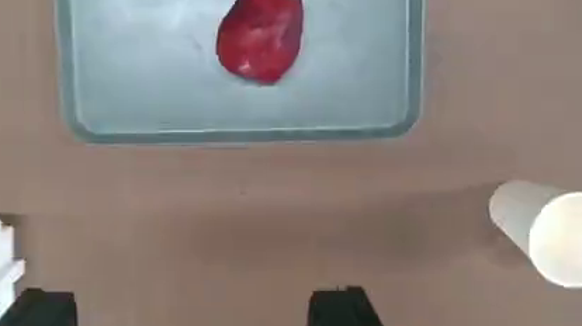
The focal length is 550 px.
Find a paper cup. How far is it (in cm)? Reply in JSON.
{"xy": [560, 232], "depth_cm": 44.0}
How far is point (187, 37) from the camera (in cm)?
53.0
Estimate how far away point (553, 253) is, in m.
0.440
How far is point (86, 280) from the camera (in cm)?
56.5
